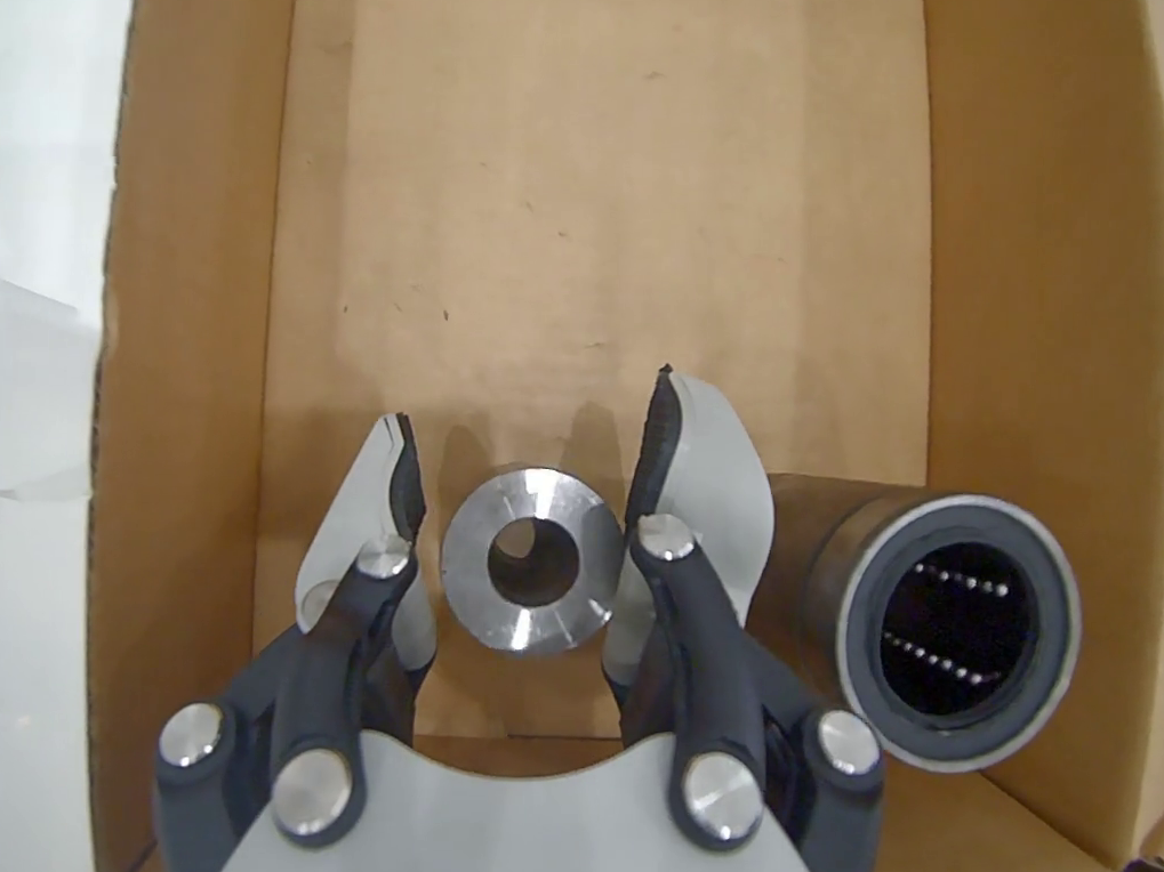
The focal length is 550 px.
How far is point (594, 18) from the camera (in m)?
0.160
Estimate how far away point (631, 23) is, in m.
0.161
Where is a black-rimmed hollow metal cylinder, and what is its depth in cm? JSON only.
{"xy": [933, 608], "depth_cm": 11.0}
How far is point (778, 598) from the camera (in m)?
0.112
